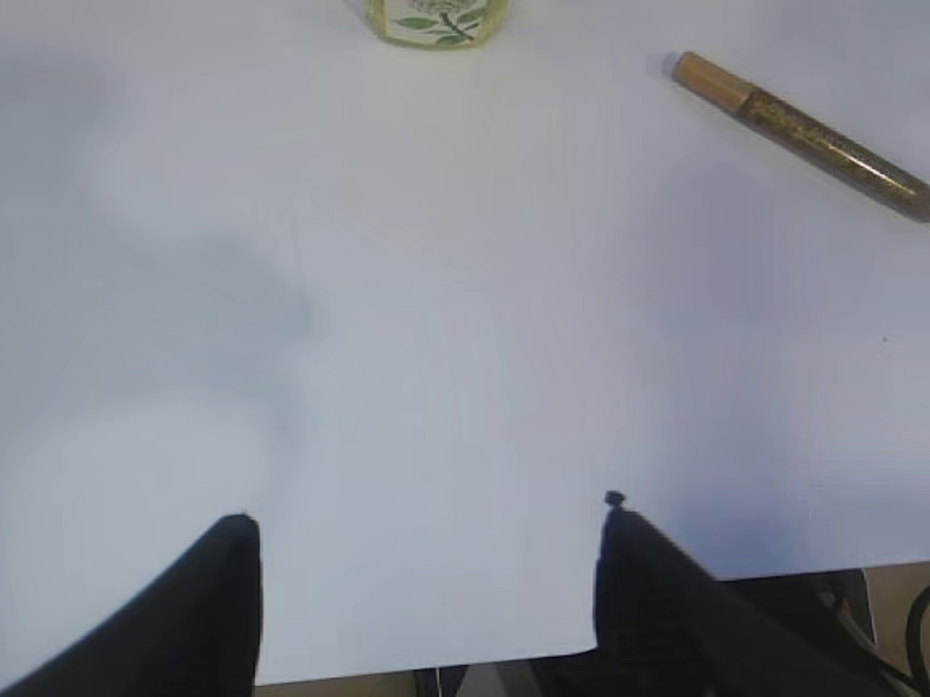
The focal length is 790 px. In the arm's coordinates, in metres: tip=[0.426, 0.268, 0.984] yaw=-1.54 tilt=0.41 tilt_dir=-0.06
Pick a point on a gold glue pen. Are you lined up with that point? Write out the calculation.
Gold glue pen: at (756, 108)
Going straight down, the gripper lands at: (400, 456)
Error right in the picture ≈ 0.150 m
Error up in the picture ≈ 0.149 m
Picture right, in the arm's axes = (cos(yaw), sin(yaw)) = (cos(-1.54), sin(-1.54)) = (0.031, -1.000)
Picture up, in the arm's axes = (-sin(yaw), cos(yaw)) = (1.000, 0.031)
Move = error right × picture right + error up × picture up = 0.150 × (0.031, -1.000) + 0.149 × (1.000, 0.031) = (0.154, -0.145) m
Goal = tip + move = (0.426, 0.268) + (0.154, -0.145) = (0.580, 0.123) m
Length of the move = √(0.154² + (-0.145)²) = 0.212 m
Lined up (within 0.02 m)? 0.212 ≥ 0.02, so no
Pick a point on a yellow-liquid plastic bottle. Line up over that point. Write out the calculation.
Yellow-liquid plastic bottle: at (462, 28)
Going straight down, the gripper lands at: (400, 456)
Error right in the picture ≈ 0.022 m
Error up in the picture ≈ 0.176 m
Picture right, in the arm's axes = (cos(yaw), sin(yaw)) = (cos(-1.54), sin(-1.54)) = (0.031, -1.000)
Picture up, in the arm's axes = (-sin(yaw), cos(yaw)) = (1.000, 0.031)
Move = error right × picture right + error up × picture up = 0.022 × (0.031, -1.000) + 0.176 × (1.000, 0.031) = (0.177, -0.017) m
Goal = tip + move = (0.426, 0.268) + (0.177, -0.017) = (0.603, 0.251) m
Length of the move = √(0.177² + (-0.017)²) = 0.178 m
Lined up before the move (within 0.02 m)? 0.178 ≥ 0.02, so no
